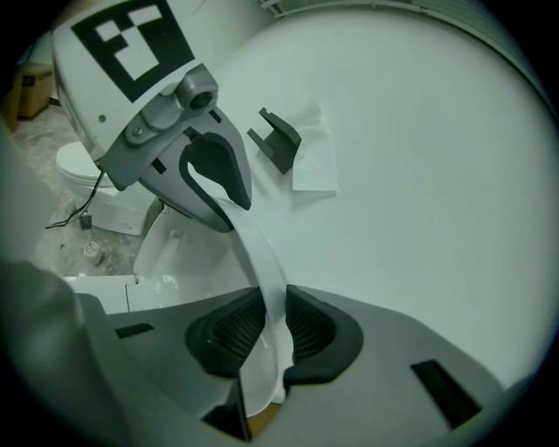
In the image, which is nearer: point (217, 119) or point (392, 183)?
point (217, 119)

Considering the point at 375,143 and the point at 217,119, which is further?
the point at 375,143

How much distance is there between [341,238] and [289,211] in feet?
0.478

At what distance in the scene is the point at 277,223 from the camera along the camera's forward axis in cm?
35.9

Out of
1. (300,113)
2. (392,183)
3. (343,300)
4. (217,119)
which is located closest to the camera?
(343,300)

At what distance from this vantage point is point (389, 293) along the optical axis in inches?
8.05

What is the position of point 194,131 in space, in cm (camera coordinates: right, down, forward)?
(-7.1, -7.7, 8.9)

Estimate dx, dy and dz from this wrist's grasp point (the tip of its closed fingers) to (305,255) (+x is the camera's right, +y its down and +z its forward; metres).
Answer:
(0.073, 0.029, 0.204)

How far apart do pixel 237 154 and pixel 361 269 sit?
301 mm

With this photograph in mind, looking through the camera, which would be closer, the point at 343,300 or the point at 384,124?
the point at 343,300

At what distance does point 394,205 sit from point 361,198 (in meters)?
0.071

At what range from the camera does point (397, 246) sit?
0.684 ft

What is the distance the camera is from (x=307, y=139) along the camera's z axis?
30.2cm

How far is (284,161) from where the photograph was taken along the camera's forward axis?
360mm

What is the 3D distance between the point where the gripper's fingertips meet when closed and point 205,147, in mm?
151

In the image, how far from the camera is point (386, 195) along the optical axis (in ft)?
0.745

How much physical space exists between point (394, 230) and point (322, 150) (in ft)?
0.807

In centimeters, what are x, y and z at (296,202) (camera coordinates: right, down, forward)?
(4.8, -4.8, 33.5)

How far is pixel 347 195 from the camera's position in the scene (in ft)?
0.890

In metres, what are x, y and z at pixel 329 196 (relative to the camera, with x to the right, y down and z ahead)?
(0.120, -0.057, 0.292)

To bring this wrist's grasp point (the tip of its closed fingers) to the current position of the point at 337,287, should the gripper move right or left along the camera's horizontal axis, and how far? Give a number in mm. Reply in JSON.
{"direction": "right", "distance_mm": 140}

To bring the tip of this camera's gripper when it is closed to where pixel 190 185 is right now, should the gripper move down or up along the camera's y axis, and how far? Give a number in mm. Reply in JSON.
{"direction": "up", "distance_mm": 82}

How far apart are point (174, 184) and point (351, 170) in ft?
1.050

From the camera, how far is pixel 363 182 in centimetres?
25.4

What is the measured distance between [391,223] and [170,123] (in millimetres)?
349

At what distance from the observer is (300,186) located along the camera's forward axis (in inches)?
11.73

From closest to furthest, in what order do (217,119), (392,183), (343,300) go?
1. (343,300)
2. (217,119)
3. (392,183)
